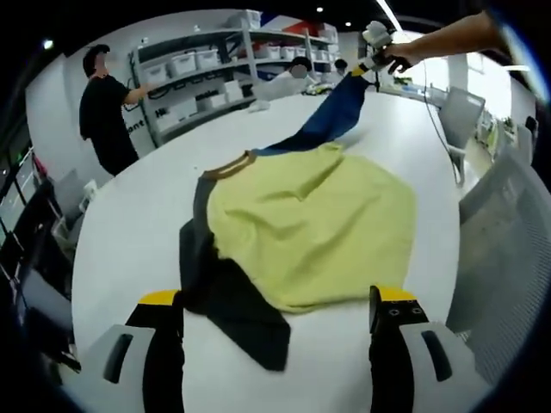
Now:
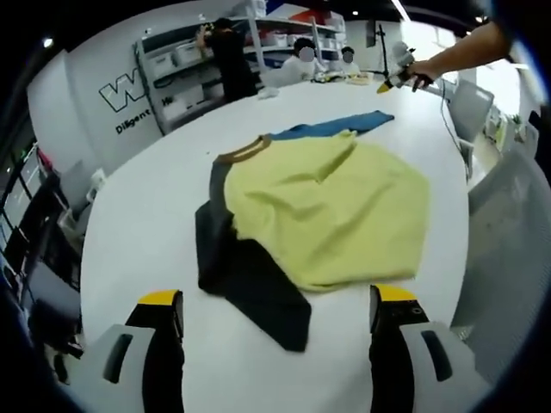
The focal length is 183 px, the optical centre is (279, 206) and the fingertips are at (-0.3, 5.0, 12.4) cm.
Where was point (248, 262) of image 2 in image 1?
[229, 282]
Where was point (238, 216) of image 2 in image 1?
[219, 235]
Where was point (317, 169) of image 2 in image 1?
[299, 187]
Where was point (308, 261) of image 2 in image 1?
[287, 281]
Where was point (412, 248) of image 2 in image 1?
[398, 262]
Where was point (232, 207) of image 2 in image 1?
[213, 226]
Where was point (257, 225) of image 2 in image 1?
[237, 245]
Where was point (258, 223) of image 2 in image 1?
[238, 242]
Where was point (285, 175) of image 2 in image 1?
[267, 193]
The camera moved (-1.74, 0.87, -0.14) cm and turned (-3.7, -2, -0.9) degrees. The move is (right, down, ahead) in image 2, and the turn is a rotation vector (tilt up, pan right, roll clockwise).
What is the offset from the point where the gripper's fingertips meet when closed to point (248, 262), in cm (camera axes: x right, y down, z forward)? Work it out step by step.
In image 1: (229, 282)
Lens distortion: too large to triangulate
Depth ≈ 19.8 cm
Right of the camera ≈ -3.5 cm
Down from the camera ≈ 6.4 cm
From the fingertips = (right, down, depth) − fingertips = (-3.5, 6.4, 19.8) − (-0.3, 5.0, 12.4) = (-3.2, 1.4, 7.4) cm
Between the fingers? no
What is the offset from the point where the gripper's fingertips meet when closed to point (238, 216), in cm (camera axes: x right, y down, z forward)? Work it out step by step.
In image 1: (219, 235)
Lens distortion: too large to triangulate
Depth ≈ 24.8 cm
Right of the camera = (x − centre x) × depth / focal length = (238 − 279) × 24.8 / 183 = -5.6 cm
Down from the camera = (y − centre y) × depth / focal length = (216 − 206) × 24.8 / 183 = 1.4 cm
From the fingertips = (right, down, depth) − fingertips = (-5.6, 1.4, 24.8) − (-0.3, 5.0, 12.4) = (-5.3, -3.6, 12.4) cm
Between the fingers? no
